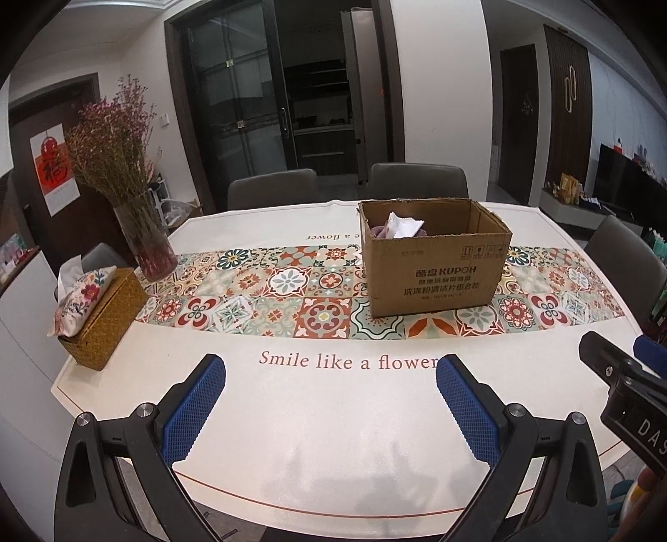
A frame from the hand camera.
please estimate depth for the point at (321, 464)
Answer in cm. Return JSON. -> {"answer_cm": 25.6}
What's the camera depth reading for the point at (156, 201) (cm)? Return JSON. -> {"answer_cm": 163.5}
Depth to the point at (460, 212), please. Answer in cm. Return JSON. -> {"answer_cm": 45.2}
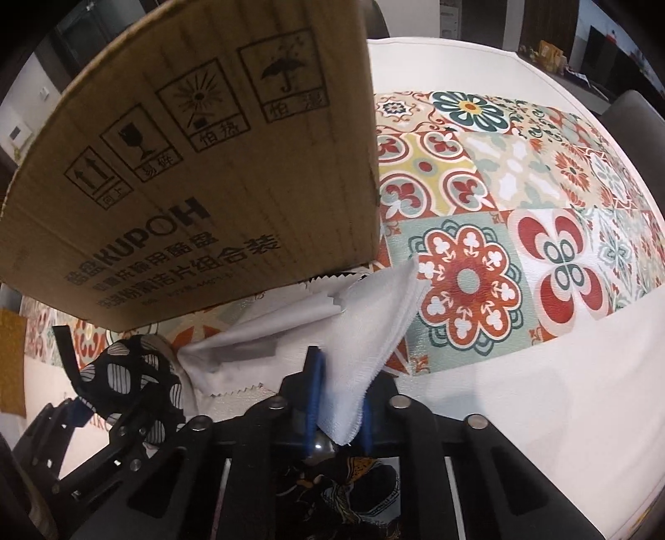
please estimate depth for the point at (402, 435)
Answer in cm. Return JSON. -> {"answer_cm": 6.7}
What's the camera depth reading for the point at (444, 185) (cm)? Return JSON. -> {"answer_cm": 17.3}
Depth to the point at (447, 441), please. Answer in cm. Return JSON. -> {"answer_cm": 6.4}
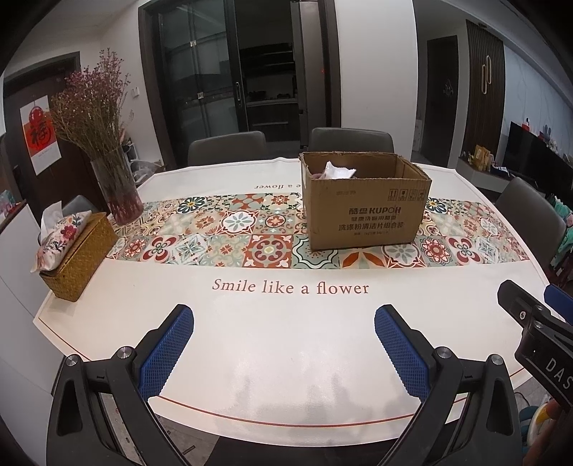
please estimate depth for the point at (277, 357)
Answer in cm. Return JSON. -> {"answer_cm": 28.1}
What's the camera depth reading for the point at (114, 223) (cm)? Return JSON. -> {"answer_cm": 61.8}
Depth to the point at (431, 117), please. Answer in cm. Return JSON. -> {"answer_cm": 252.1}
